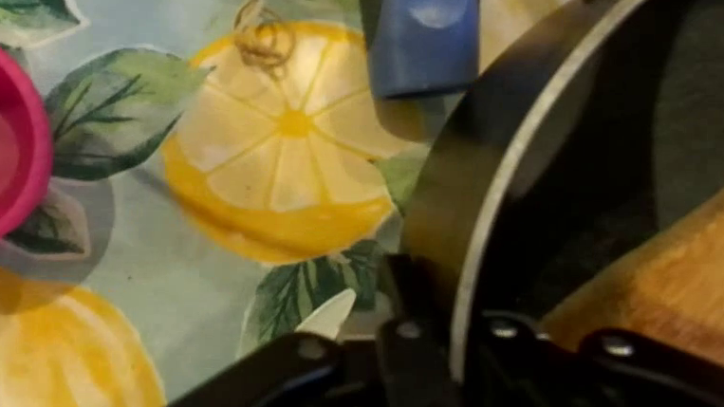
Let me know the depth of the spot at pixel (x=595, y=308). Give it in cm. Round it.
Answer:
Approx. 15 cm.
Need depth of the spot at pixel (x=529, y=292) from the camera. Give it in cm. Round it.
Answer:
Approx. 19 cm.
quick q: the spot at pixel (x=500, y=99) farther from cam than the spot at pixel (x=123, y=16)? (yes/no)
Answer:
No.
What's the distance from my viewpoint to the spot at pixel (x=10, y=309) in cm? Round it.
Answer:
Approx. 19 cm.
Can you tell how far the spot at pixel (x=269, y=202) is from the camera in cm? Round it.
Answer:
Approx. 21 cm.
